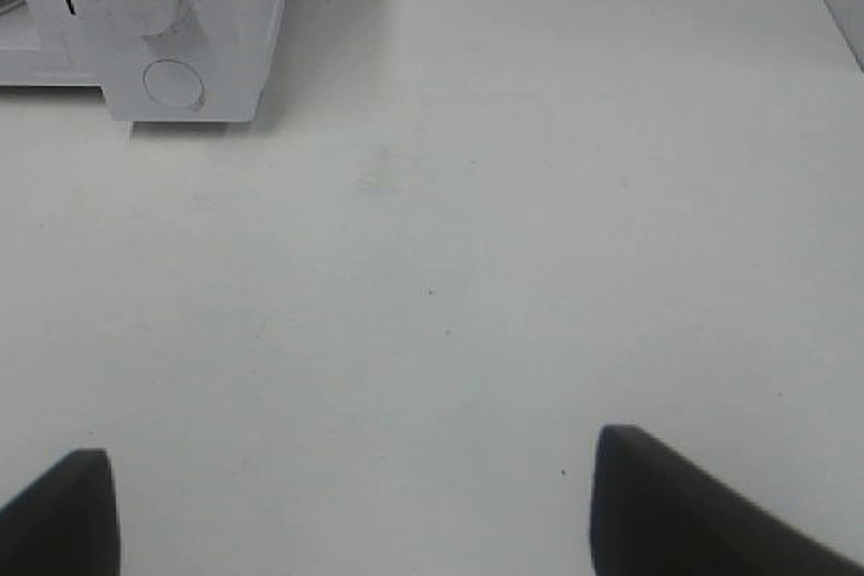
how far do I still have to push forward to be even with the microwave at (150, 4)
Give it in centimeters. Number only.
=> 37.4
The round button at (174, 85): nearer than 63 cm to the end effector's fingertips?
=> Yes.
L/R offset to the microwave from the tips? Give it in centimeters. Number only. Count right as positive.
=> -9.3
